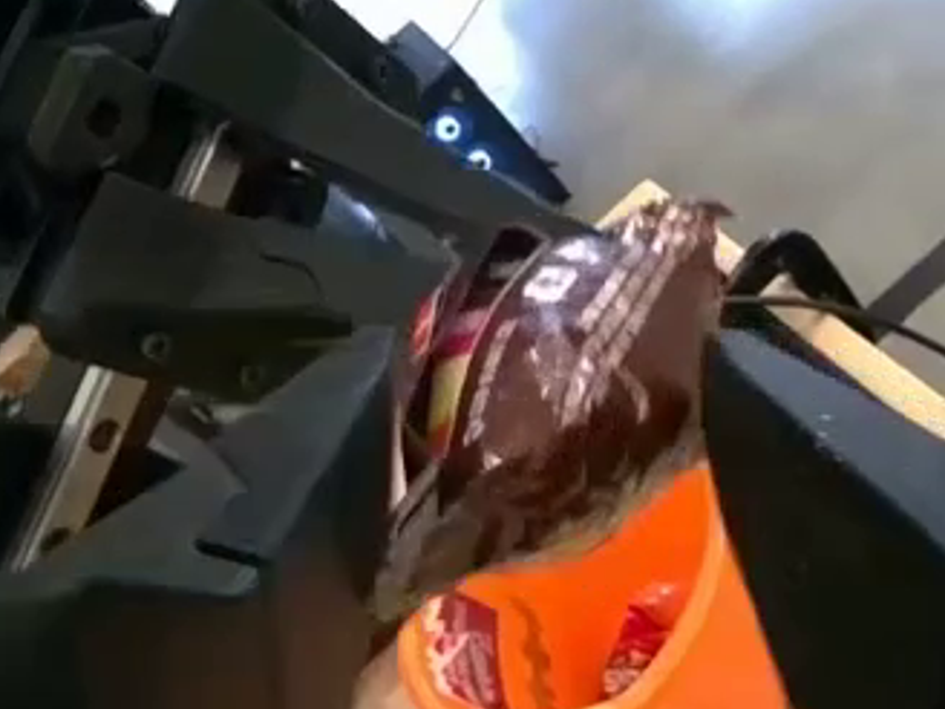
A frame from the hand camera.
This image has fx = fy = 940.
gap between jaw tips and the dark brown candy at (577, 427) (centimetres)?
0.7 centimetres.
